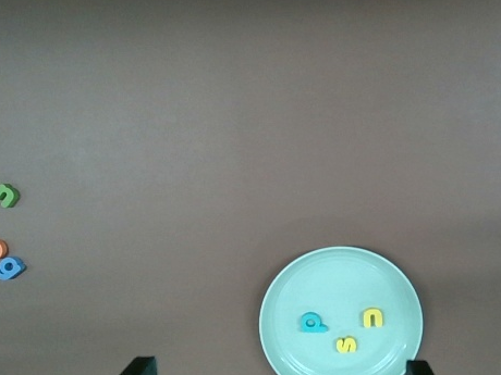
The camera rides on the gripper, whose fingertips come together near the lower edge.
The forward offset of the round mint-green plate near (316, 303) from the gripper's fingertips along the gripper's pointing direction is 35.5 centimetres.
Lining my fingers up with the round mint-green plate takes a sideways move of 1.8 centimetres right.
